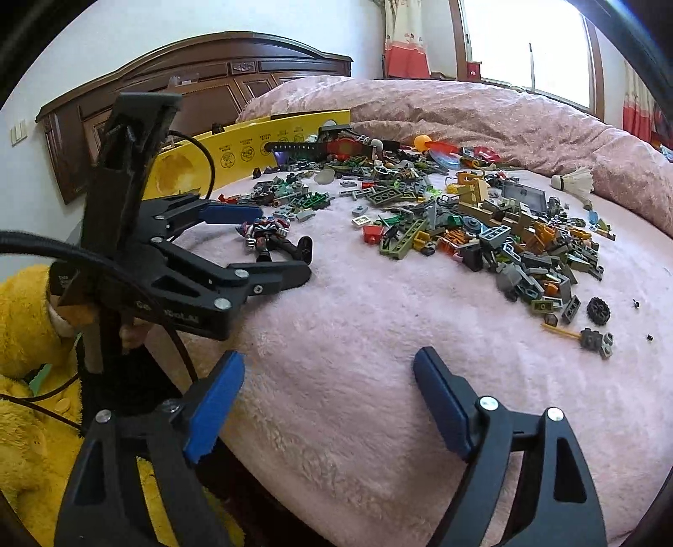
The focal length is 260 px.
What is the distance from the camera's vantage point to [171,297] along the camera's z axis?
0.101 metres

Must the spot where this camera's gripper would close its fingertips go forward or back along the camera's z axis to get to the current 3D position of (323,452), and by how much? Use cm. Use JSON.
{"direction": "back", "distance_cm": 4.3}

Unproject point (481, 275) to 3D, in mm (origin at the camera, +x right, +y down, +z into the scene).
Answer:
(101, -4, 150)

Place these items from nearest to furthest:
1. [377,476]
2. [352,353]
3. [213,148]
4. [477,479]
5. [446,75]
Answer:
[477,479] → [377,476] → [352,353] → [213,148] → [446,75]

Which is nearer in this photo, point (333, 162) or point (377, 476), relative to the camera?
point (377, 476)

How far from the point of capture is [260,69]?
1.066 meters

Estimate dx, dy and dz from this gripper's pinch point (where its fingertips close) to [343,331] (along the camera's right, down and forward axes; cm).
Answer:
(0.6, -1.1, 0.1)

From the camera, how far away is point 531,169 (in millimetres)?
355

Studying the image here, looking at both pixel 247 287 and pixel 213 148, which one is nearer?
pixel 247 287

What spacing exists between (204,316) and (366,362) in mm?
77

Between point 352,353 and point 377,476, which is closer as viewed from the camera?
point 377,476

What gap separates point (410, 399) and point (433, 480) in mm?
37

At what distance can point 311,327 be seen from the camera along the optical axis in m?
0.134

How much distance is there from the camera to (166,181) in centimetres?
30.7

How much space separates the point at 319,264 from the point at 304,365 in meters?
0.077

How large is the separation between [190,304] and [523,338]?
0.546ft

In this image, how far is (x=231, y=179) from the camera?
1.291ft

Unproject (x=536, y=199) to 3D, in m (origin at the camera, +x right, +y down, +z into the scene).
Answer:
(0.255, -0.101, 0.230)

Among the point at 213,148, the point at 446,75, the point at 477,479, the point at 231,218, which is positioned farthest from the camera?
the point at 446,75

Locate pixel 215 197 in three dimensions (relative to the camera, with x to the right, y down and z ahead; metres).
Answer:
(-0.167, -0.124, 0.341)

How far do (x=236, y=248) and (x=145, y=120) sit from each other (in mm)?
135

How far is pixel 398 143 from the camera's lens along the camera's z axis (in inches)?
16.34

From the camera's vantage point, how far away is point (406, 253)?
175mm

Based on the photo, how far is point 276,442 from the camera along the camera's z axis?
3.70 inches

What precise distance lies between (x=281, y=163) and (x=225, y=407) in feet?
1.297

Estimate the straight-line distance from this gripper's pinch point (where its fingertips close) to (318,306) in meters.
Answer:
0.028

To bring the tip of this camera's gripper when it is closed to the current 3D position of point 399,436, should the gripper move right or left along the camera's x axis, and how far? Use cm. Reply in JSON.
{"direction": "right", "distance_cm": 2.6}
